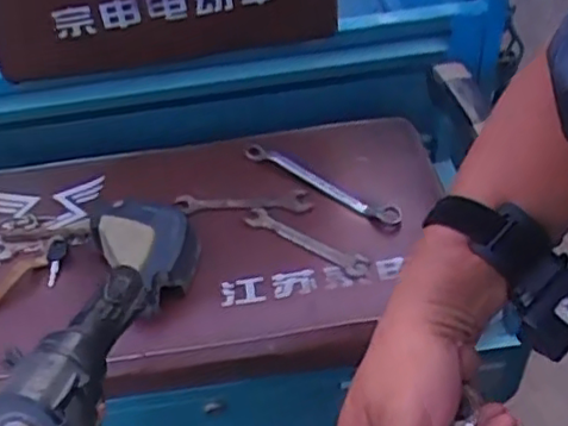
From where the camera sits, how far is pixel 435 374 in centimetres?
40.3

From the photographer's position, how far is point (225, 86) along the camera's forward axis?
2.979ft

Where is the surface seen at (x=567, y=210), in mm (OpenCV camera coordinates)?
(167, -2, 438)

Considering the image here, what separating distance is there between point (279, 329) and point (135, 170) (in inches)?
11.56

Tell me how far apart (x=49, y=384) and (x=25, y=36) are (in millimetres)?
594

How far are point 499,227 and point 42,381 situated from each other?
0.278 meters

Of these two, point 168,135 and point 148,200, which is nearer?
point 148,200

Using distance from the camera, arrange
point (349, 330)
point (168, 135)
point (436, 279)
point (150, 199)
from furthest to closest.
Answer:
point (168, 135), point (150, 199), point (349, 330), point (436, 279)

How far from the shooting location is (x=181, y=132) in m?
0.946

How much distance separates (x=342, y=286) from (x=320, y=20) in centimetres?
32.5

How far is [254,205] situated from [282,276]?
107 mm

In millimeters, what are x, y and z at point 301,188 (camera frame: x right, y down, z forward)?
(21, -28, 850)

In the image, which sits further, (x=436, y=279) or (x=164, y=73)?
(x=164, y=73)

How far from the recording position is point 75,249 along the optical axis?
803 mm

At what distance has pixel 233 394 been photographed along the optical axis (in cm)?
77.2

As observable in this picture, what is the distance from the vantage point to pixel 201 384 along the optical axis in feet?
2.472

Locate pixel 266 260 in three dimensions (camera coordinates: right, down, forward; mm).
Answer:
(-19, 51, 793)

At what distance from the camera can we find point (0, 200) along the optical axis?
34.44 inches

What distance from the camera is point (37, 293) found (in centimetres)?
77.3

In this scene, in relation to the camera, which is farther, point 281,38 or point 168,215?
point 281,38

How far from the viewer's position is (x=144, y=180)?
0.865 metres

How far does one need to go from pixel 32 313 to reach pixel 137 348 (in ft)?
0.438

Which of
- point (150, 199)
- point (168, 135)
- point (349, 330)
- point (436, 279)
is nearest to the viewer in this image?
point (436, 279)
